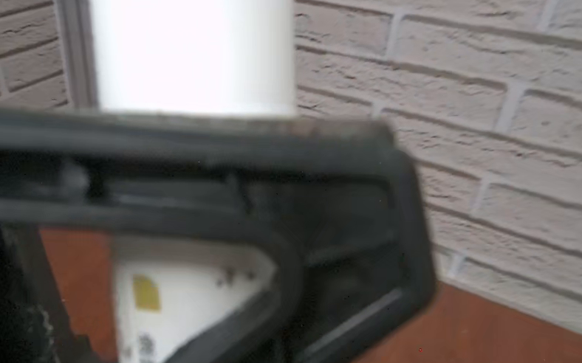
Quick one: the white glue stick at (193, 26) or the spot at (397, 15), which is farther out from the camera?
Answer:
spot at (397, 15)
What's the depth of the spot at (467, 209) in this frame in inches? No need to be exact.
Answer:
24
What's the depth of the spot at (526, 322) in this frame in inches? No need to be exact.
Answer:
22
Checking: how far is the spot at (397, 15) from the spot at (163, 20) in inches? No need to be exact.
Answer:
22
For the log: distance between the white glue stick at (193, 26) and the spot at (73, 46) in inches? No need to be exact.
Answer:
32
What is the depth value of the spot at (435, 52) in inches? No need to be exact.
Answer:
23
How far does the spot at (445, 114) lie from the point of view of this shot in inches? No need to be exact.
Answer:
23
Work out how far the spot at (163, 20) is from the camera's viewpoint. [inches] No need to be exact.
Answer:
2
